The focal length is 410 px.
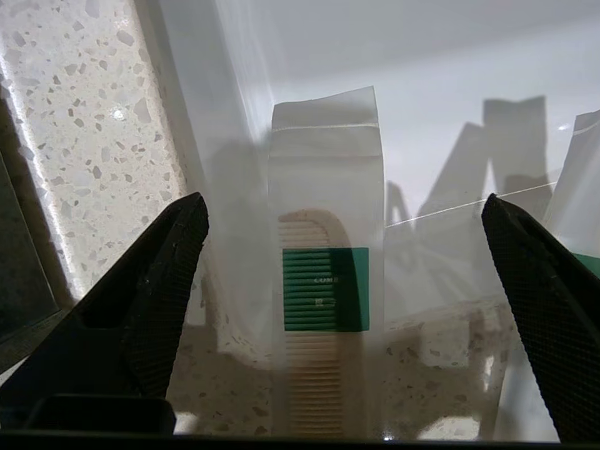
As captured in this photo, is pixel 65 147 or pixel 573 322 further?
pixel 65 147

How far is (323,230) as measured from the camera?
5.39 inches

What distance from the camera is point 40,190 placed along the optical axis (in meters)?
0.139

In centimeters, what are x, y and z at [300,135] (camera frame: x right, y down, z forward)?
(0.0, -3.1, 14.4)

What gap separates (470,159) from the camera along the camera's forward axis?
0.890 ft

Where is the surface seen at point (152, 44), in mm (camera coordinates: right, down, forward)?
(-50, -61, 139)

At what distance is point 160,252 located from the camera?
92 millimetres

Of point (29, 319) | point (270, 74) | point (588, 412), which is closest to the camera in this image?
point (588, 412)

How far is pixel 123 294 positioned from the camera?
3.25 inches

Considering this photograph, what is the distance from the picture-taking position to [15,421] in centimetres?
5.9

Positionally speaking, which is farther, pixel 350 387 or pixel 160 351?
pixel 350 387

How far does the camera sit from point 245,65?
0.833 feet

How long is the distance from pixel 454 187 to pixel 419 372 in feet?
0.542

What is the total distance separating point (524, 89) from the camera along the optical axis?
268mm

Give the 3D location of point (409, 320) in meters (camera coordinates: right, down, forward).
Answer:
(0.039, 0.034, 0.141)

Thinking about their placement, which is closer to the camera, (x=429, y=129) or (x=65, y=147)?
(x=65, y=147)

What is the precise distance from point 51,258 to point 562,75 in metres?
0.312

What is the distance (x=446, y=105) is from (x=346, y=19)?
0.086 metres

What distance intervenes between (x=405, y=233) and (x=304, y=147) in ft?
0.416

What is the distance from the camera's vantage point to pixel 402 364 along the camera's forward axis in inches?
5.52

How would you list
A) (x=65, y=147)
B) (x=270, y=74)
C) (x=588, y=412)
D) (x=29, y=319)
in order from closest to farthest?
(x=588, y=412), (x=29, y=319), (x=65, y=147), (x=270, y=74)

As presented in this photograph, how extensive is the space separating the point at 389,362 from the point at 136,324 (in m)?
0.094

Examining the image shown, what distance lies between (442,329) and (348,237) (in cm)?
4.7
